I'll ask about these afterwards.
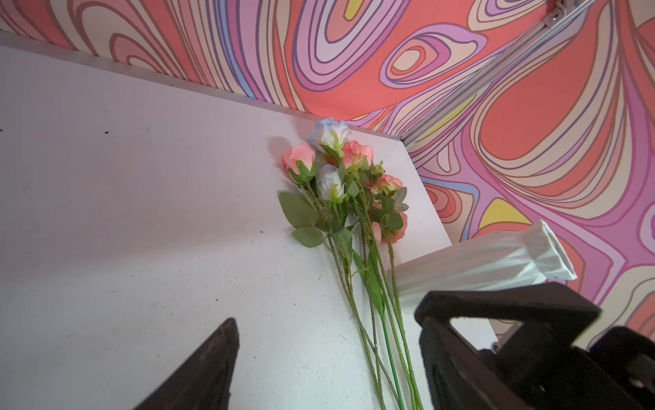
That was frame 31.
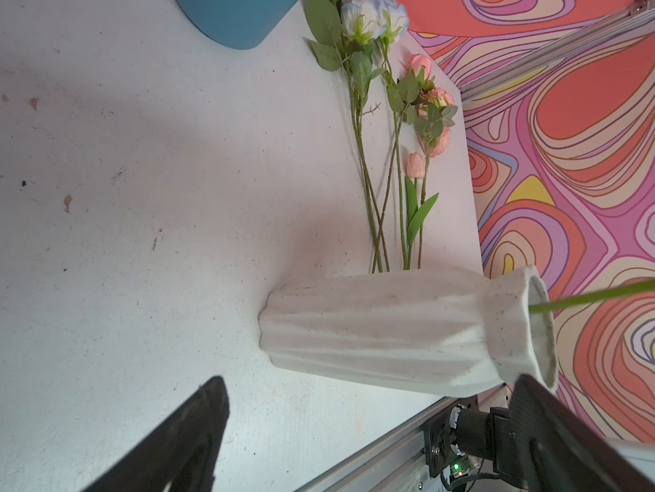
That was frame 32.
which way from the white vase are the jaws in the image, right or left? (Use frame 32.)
left

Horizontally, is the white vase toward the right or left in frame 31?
right

